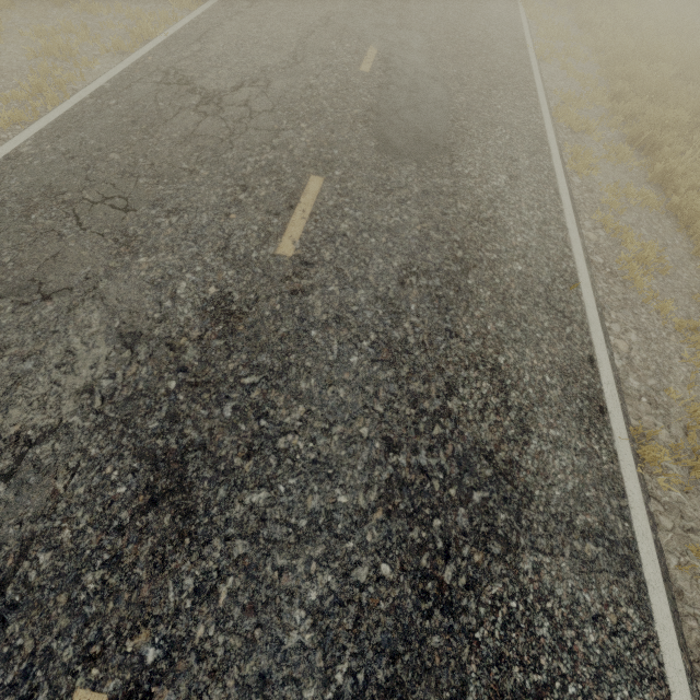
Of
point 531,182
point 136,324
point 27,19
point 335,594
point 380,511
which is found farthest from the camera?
point 27,19

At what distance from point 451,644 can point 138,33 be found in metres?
9.47

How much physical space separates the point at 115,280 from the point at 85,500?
6.45 ft

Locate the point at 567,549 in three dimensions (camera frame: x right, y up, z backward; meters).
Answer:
(1.67, -1.53, -2.69)

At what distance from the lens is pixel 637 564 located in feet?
9.00

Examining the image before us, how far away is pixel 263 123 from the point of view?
5062 mm

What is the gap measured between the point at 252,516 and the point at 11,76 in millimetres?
7443

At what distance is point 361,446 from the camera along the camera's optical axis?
2.80 meters

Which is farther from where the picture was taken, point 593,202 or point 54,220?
point 593,202

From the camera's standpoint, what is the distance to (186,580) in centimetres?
219

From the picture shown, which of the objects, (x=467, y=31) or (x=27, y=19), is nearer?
(x=27, y=19)

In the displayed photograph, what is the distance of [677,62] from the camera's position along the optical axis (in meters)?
9.41

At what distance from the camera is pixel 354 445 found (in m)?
2.80

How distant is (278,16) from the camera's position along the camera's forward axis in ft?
24.0

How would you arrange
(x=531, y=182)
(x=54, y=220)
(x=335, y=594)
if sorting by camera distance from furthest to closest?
(x=531, y=182), (x=54, y=220), (x=335, y=594)

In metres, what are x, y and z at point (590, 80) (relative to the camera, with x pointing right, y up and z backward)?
(5.93, 6.66, -8.64)

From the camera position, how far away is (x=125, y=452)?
2527 millimetres

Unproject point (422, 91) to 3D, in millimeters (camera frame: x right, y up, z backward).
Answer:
(1323, 4706, -6367)

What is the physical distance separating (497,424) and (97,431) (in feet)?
10.6

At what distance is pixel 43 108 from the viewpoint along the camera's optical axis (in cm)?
489

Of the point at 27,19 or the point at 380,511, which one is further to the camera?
the point at 27,19

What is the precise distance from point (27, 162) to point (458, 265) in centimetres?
518

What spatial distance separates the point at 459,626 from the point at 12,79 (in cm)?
872
